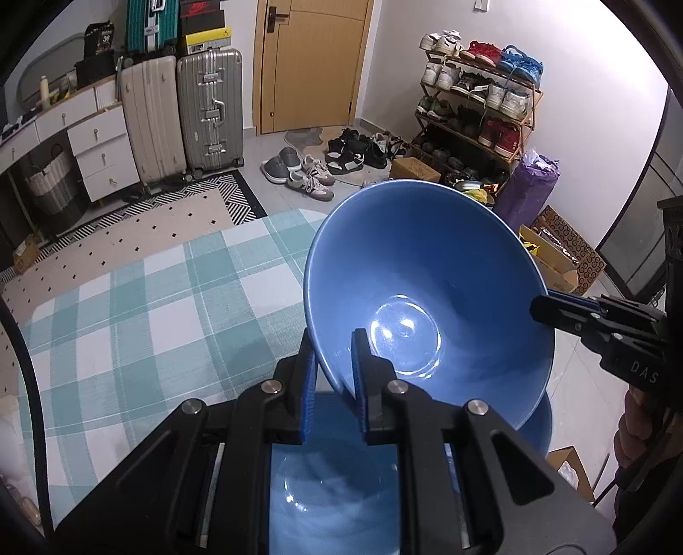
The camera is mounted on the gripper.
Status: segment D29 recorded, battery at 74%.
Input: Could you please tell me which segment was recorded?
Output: Segment D29
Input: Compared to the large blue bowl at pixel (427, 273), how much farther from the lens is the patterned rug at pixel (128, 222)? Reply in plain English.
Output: The patterned rug at pixel (128, 222) sits 1.112m further back.
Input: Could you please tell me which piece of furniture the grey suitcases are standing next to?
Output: A white chest of drawers
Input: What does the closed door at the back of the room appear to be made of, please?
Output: Wood
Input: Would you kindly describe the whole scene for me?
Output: A black gripper is holding a blue bowl in a lived-in room, with more blue bowl visible below it and a checked cloth to the left. Behind are suitcases, white drawers, a patterned rug and a closed door. On the right, a rack full of shoes stands against a white wall, with more shoes and some boxes on the floor.
